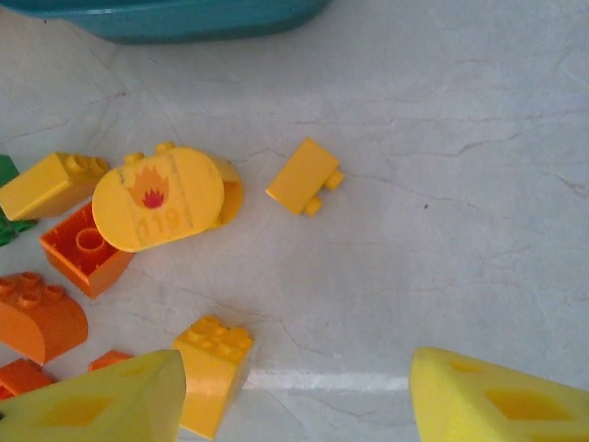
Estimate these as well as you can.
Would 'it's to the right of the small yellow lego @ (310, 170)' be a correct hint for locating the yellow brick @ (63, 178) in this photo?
no
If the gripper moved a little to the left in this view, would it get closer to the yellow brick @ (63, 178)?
yes
